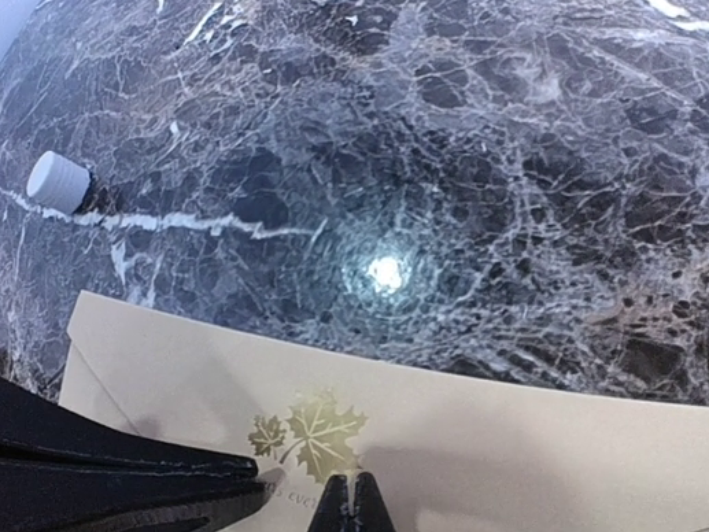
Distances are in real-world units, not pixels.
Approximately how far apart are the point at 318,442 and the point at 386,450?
17mm

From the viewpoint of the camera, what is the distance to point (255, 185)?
14.1 cm

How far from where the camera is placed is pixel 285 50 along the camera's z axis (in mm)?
156

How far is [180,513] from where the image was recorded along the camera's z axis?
0.09 m

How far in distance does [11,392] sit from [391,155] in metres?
0.11

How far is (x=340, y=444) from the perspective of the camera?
105 millimetres

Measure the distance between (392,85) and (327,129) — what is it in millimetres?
23

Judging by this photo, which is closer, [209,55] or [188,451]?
[188,451]

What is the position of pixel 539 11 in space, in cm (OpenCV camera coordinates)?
(5.4, -7.3, 11.5)

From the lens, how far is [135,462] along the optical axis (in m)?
0.08

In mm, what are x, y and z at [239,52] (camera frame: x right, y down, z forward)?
(-45, -84, 168)

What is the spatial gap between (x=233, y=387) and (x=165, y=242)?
6.1 cm

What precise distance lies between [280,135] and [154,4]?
0.540 feet

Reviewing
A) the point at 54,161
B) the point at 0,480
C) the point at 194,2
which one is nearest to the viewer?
the point at 0,480

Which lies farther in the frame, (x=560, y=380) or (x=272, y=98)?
(x=272, y=98)

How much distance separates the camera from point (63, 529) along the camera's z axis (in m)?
0.06

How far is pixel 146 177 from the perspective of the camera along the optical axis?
0.17m

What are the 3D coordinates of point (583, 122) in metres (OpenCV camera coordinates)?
(0.056, -0.034, 0.101)

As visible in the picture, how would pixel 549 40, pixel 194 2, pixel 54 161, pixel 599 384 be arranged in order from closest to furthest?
pixel 599 384
pixel 549 40
pixel 54 161
pixel 194 2

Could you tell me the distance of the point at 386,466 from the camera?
0.10 meters

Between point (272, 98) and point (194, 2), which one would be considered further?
point (194, 2)

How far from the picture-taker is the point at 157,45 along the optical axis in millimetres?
204
